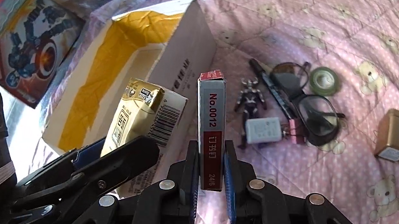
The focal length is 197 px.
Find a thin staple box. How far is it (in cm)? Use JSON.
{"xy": [211, 129], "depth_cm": 10.4}
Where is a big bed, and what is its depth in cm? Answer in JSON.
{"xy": [354, 18], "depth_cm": 30.6}
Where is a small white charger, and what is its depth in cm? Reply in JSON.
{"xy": [263, 129], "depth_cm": 24.1}
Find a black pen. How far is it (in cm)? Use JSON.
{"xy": [271, 88], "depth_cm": 28.6}
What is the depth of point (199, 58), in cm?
32.1
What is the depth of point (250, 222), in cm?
6.7
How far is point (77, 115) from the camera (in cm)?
33.8
